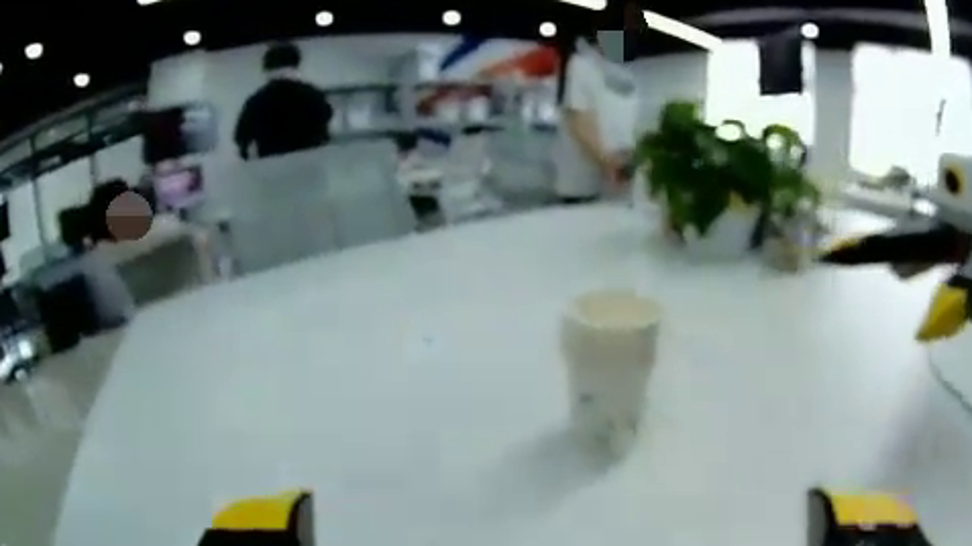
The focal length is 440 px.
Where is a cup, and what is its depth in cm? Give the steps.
Location: (612, 324)
Edge pixels: (564, 364), (649, 377)
Apparent span = √((649 - 564)² + (377 - 364)²) = 86 px
Physical span ≈ 5.7 cm
Distance from the camera = focal length × physical span / apparent span = 440 × 5.7 / 86 = 29.2 cm
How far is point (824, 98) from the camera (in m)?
4.023
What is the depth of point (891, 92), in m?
3.283
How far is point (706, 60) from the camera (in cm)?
506.2
